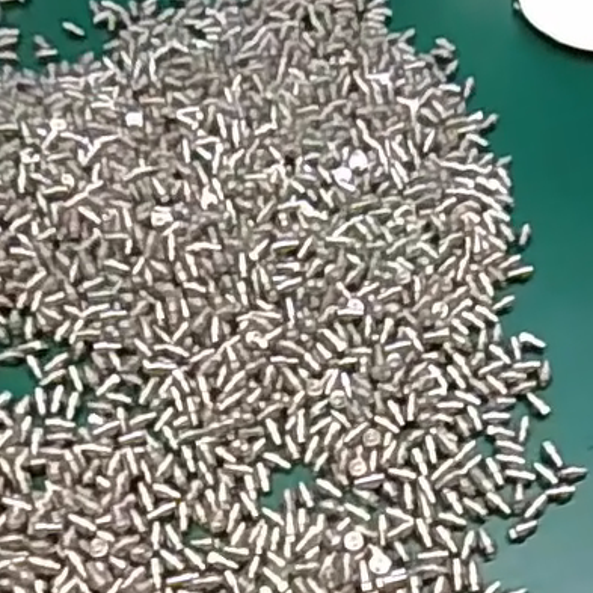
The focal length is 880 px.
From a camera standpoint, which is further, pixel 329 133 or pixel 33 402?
pixel 329 133

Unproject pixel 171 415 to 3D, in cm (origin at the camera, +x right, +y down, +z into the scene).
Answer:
(-4.3, 4.1, 30.4)

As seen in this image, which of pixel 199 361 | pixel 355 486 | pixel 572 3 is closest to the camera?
pixel 355 486

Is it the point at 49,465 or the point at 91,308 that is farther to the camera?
the point at 91,308

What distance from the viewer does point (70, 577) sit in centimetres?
26.9

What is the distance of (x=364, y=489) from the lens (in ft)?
0.921

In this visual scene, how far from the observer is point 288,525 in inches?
10.76

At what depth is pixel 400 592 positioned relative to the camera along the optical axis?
0.255 meters

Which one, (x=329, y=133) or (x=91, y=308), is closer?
(x=91, y=308)

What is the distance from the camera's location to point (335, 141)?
37.0cm

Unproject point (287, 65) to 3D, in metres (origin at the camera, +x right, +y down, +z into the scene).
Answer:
(-0.003, -0.099, 0.407)

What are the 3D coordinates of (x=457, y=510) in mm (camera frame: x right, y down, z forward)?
(52, 69, 274)

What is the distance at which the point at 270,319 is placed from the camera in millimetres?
311

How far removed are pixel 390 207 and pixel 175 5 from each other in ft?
0.547

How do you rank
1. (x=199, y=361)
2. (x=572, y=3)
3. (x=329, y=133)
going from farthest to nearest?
(x=572, y=3) → (x=329, y=133) → (x=199, y=361)

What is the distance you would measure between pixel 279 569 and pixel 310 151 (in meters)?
0.173

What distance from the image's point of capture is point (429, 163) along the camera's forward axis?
0.364 meters

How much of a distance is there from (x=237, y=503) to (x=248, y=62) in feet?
0.693

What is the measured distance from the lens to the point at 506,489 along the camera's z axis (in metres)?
0.279

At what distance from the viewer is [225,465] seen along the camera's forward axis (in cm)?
29.1

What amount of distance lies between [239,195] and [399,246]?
0.208 feet

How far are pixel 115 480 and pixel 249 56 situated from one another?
21.0 centimetres

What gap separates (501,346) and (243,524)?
112 millimetres
